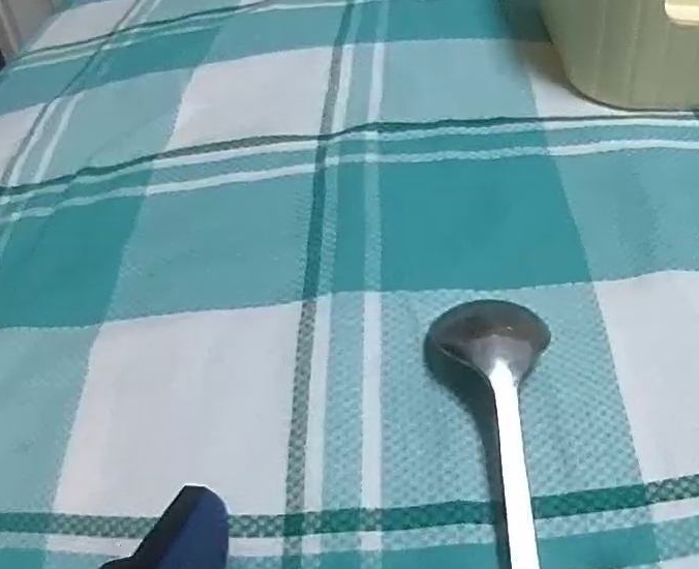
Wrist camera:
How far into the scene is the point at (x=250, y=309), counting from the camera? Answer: 0.217 m
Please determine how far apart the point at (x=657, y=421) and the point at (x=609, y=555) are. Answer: 0.044 m
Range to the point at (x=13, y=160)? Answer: 0.314 m
